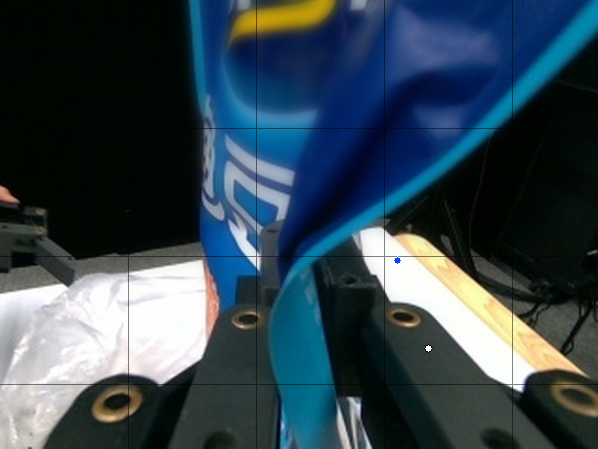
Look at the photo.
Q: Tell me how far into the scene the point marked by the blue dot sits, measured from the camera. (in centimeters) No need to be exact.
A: 50 cm
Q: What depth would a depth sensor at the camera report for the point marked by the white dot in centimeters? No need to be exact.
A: 6 cm
